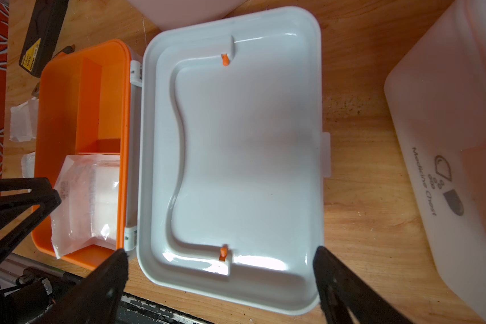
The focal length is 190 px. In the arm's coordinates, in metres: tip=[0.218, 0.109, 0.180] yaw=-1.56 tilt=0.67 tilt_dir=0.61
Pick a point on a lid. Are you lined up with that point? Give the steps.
Lid: at (236, 144)
Spot straight below the gripper: (260, 218)
Error right in the image ≈ -0.022 m
Error up in the image ≈ 0.062 m
Image right, in the arm's axes = (cos(yaw), sin(yaw)) = (cos(-1.56), sin(-1.56)) = (0.011, -1.000)
Image up, in the arm's axes = (-sin(yaw), cos(yaw)) = (1.000, 0.011)
Move = error right * image right + error up * image up = -0.022 * (0.011, -1.000) + 0.062 * (1.000, 0.011) = (0.062, 0.023) m
Goal = tip + move = (0.218, 0.109) + (0.062, 0.023) = (0.280, 0.132) m
Distance to move = sqrt(0.062^2 + 0.023^2) = 0.066 m
Lined up (within 0.02 m)? 0.066 >= 0.02, so no
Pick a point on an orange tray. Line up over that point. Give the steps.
Orange tray: at (84, 108)
Spot straight below the gripper: (260, 218)
Error right in the image ≈ -0.209 m
Error up in the image ≈ 0.105 m
Image right, in the arm's axes = (cos(yaw), sin(yaw)) = (cos(-1.56), sin(-1.56)) = (0.011, -1.000)
Image up, in the arm's axes = (-sin(yaw), cos(yaw)) = (1.000, 0.011)
Move = error right * image right + error up * image up = -0.209 * (0.011, -1.000) + 0.105 * (1.000, 0.011) = (0.103, 0.210) m
Goal = tip + move = (0.218, 0.109) + (0.103, 0.210) = (0.321, 0.319) m
Distance to move = sqrt(0.103^2 + 0.210^2) = 0.234 m
Lined up already (within 0.02 m)? 0.234 >= 0.02, so no
